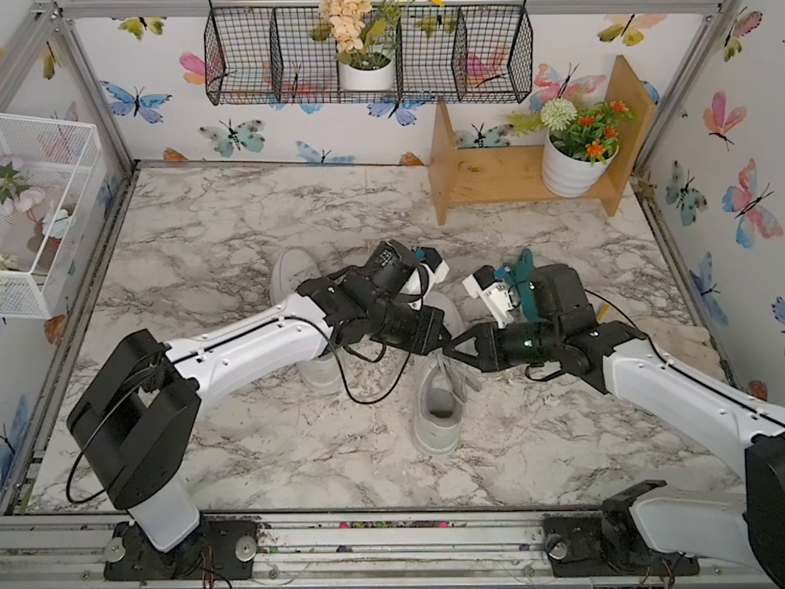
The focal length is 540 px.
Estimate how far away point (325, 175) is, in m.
1.227
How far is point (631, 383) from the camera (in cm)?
58.1
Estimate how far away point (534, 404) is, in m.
0.889
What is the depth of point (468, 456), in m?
0.837
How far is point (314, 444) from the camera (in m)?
0.851
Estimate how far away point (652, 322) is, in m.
0.981
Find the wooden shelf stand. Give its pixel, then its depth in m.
(483, 175), 1.115 m
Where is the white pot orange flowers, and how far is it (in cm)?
(578, 145), 102.3 cm
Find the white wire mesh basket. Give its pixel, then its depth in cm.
(26, 226), 74.4 cm
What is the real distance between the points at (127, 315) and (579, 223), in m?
0.912
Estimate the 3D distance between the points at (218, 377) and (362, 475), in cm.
44.4
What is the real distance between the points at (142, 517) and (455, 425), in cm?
41.3
